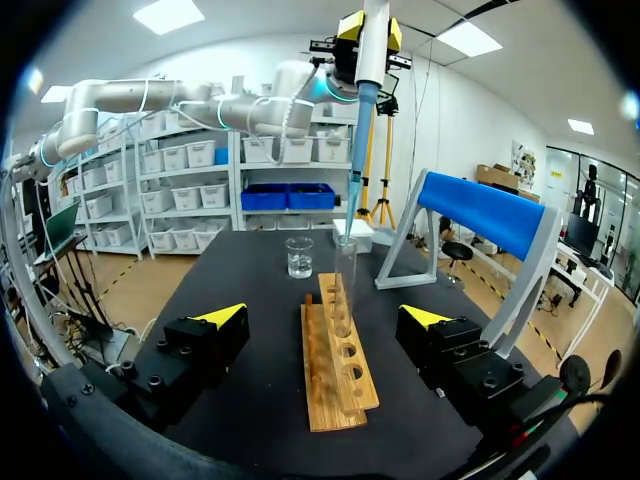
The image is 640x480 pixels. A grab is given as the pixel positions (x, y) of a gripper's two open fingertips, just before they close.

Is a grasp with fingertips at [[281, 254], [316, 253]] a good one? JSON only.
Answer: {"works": true}

